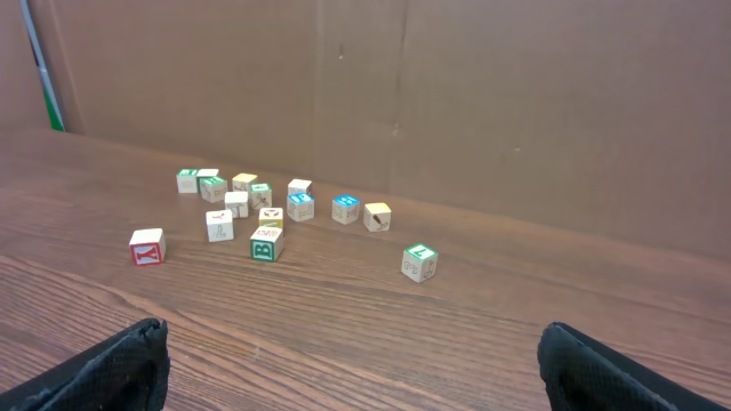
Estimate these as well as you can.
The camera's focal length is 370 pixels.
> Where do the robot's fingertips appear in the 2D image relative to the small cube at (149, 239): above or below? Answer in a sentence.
The robot's fingertips appear below the small cube at (149, 239) in the 2D image.
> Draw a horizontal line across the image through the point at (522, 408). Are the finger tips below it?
No.
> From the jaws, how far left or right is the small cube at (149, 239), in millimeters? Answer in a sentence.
Lining my fingers up with the small cube at (149, 239) takes a sideways move of 243 mm left.
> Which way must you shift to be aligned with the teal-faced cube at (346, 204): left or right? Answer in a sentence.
In the photo, the teal-faced cube at (346, 204) is found to the left of the gripper.
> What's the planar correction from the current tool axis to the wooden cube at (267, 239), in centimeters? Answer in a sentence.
Aligning the claw with the wooden cube at (267, 239) in the gripper's frame takes 11.3 cm left and 14.6 cm down.
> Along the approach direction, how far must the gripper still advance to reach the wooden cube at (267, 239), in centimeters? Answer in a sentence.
The approach-axis offset between the TCP and the wooden cube at (267, 239) is 30.5 cm.
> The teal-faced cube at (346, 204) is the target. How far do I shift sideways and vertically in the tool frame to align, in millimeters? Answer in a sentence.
To line the gripper up with the teal-faced cube at (346, 204) in its own frame, it should move 25 mm left and 150 mm down.
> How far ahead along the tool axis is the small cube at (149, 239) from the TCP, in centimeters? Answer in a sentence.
The along-axis distance from the fingertips to the small cube at (149, 239) works out to 28.8 cm.
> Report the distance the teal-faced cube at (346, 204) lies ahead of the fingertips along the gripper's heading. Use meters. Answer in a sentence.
Ignoring sideways offset, the teal-faced cube at (346, 204) is ahead of the fingertips along the gripper's axis by 0.410 m.
